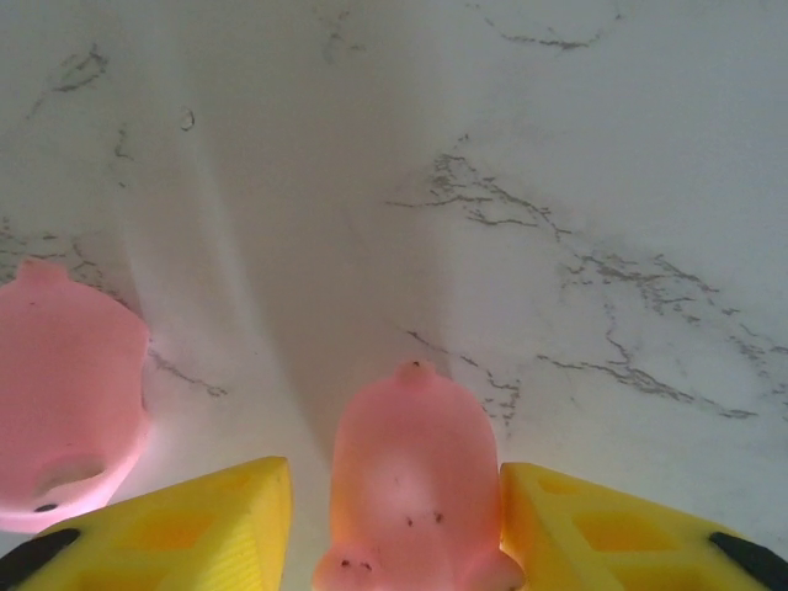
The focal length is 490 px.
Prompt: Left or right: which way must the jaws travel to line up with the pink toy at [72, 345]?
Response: Left, judging by the image.

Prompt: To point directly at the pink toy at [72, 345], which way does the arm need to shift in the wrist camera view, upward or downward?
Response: Up, in the image.

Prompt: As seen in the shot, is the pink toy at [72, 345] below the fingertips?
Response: No.

